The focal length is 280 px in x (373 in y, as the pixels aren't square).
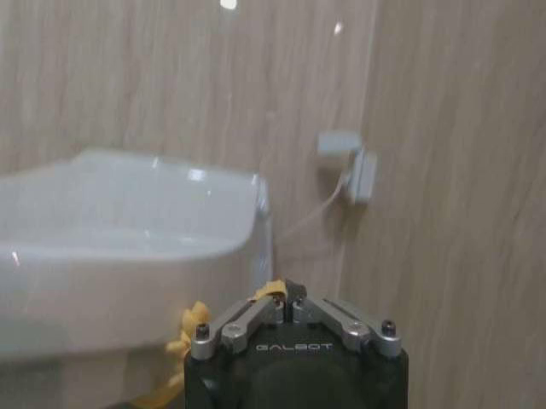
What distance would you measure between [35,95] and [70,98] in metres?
0.083

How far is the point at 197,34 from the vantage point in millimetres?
749

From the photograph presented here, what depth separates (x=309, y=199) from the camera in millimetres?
856

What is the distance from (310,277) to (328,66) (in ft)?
1.586

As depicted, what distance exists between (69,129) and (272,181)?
0.533 m

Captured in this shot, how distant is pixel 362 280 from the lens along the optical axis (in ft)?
2.379

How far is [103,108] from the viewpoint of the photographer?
2.253ft

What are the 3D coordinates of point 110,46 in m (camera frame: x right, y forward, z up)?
(-0.409, 0.685, 0.298)

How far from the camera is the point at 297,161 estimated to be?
2.764 feet

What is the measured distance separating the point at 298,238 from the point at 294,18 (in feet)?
1.589

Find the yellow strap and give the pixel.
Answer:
[191, 325]

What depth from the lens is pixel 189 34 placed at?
74.1cm

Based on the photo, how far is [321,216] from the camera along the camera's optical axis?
2.828 feet

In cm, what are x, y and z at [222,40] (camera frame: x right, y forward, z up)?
(-15.3, 79.6, 35.8)

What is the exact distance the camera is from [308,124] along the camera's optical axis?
831mm
